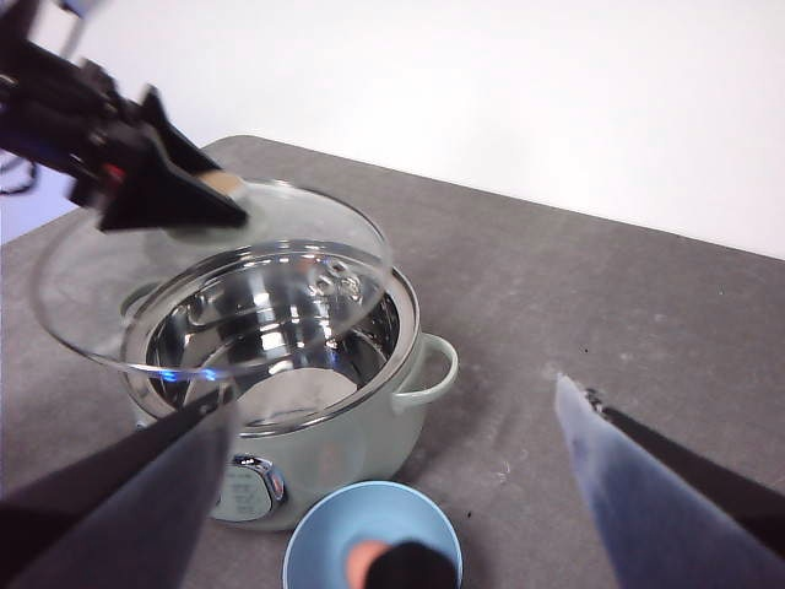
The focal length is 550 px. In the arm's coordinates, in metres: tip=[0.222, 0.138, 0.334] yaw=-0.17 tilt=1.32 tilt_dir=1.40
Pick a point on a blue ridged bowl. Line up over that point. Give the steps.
Blue ridged bowl: at (374, 533)
Where the gripper would land: below the picture
Gap right in the picture ≈ -0.014 m
Gap up in the picture ≈ 0.146 m
Picture right, in the arm's axes = (cos(yaw), sin(yaw)) = (cos(-0.17), sin(-0.17)) = (0.986, -0.169)
Picture up, in the arm's axes = (-sin(yaw), cos(yaw)) = (0.169, 0.986)
Move = gap right × picture right + gap up × picture up = -0.014 × (0.986, -0.169) + 0.146 × (0.169, 0.986) = (0.011, 0.146) m
New position = tip + move = (0.222, 0.138) + (0.011, 0.146) = (0.233, 0.284) m
Length of the move = √(0.011² + 0.146²) = 0.146 m
Lined up before the move (within 0.02 m)? 0.146 ≥ 0.02, so no
